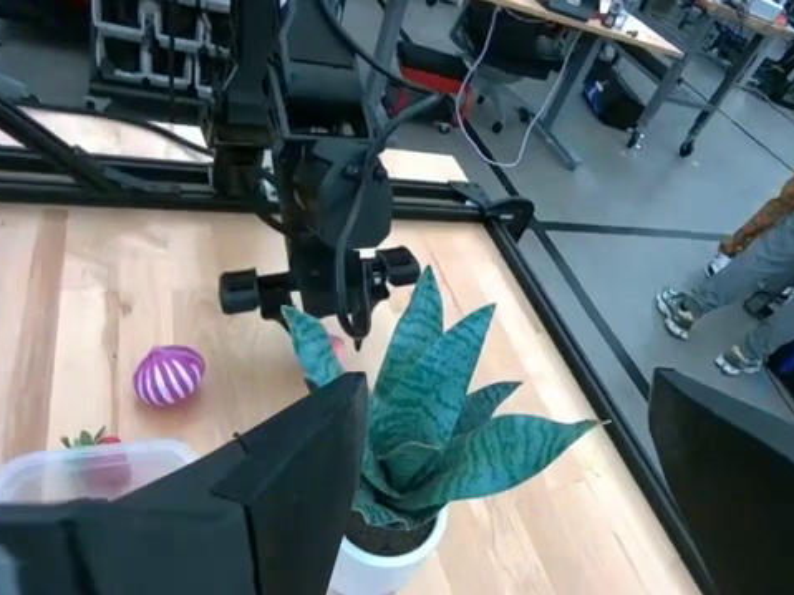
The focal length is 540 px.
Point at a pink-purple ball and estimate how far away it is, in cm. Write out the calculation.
Pixel: (166, 380)
Edges: (147, 354), (188, 395)
Apparent size = √((188 - 147)² + (395 - 354)²) = 58 px
Actual size ≈ 4.9 cm
Depth = focal length × actual size / apparent size = 540 × 4.9 / 58 = 45.6 cm
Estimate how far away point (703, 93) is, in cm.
444.3
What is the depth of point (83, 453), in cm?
37.6
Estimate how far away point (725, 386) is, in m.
2.20
